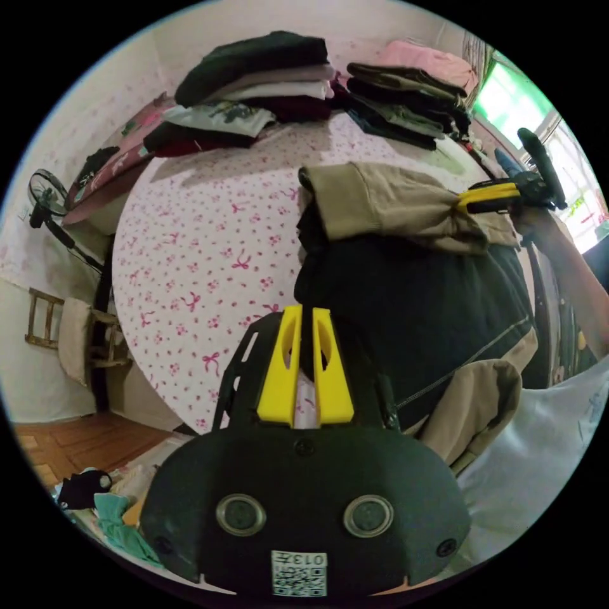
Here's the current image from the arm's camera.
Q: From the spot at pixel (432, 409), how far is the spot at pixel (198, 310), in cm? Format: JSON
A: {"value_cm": 37.2}
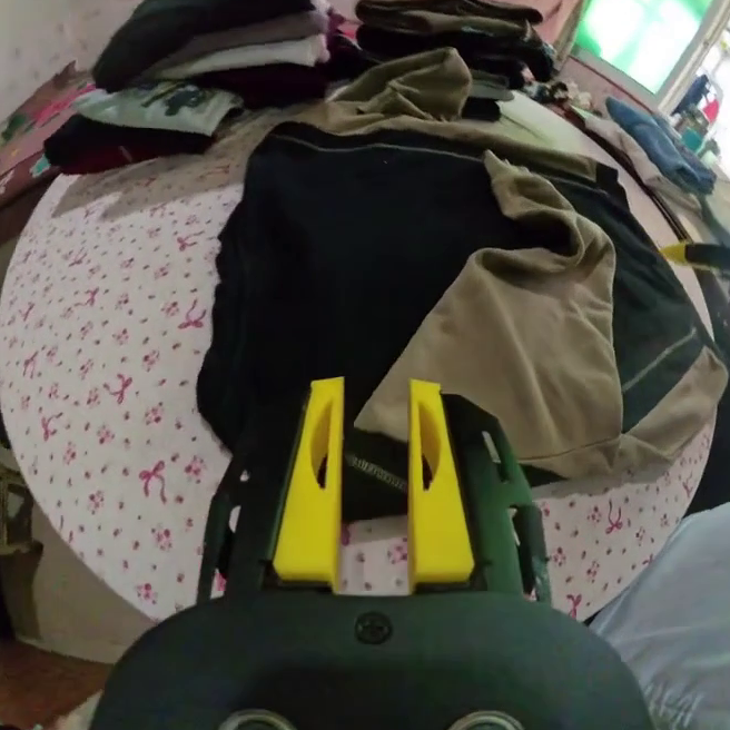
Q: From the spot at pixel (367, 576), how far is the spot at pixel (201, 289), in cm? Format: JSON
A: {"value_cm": 29.2}
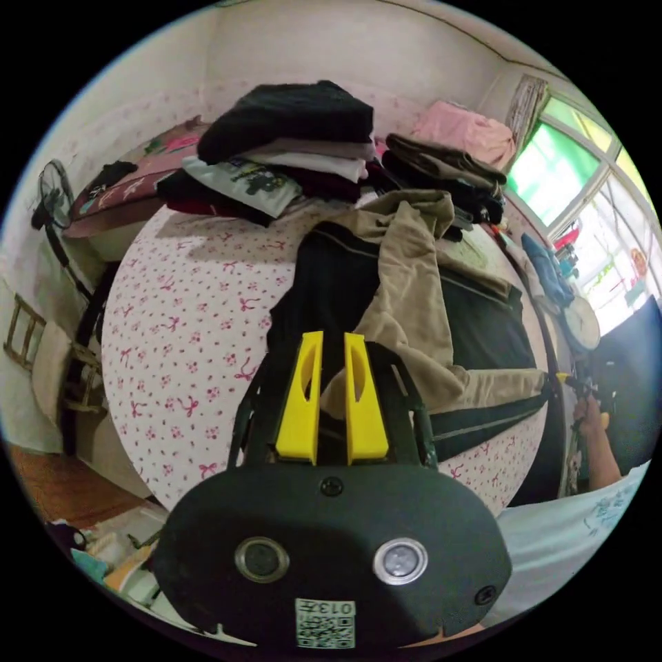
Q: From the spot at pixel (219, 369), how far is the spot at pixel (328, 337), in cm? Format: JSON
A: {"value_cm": 16.0}
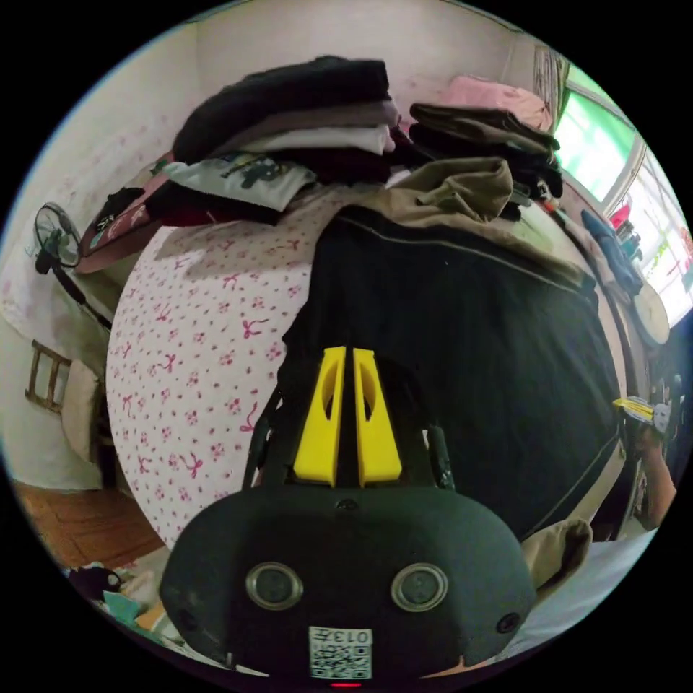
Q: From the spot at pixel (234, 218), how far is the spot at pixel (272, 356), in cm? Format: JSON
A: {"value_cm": 27.5}
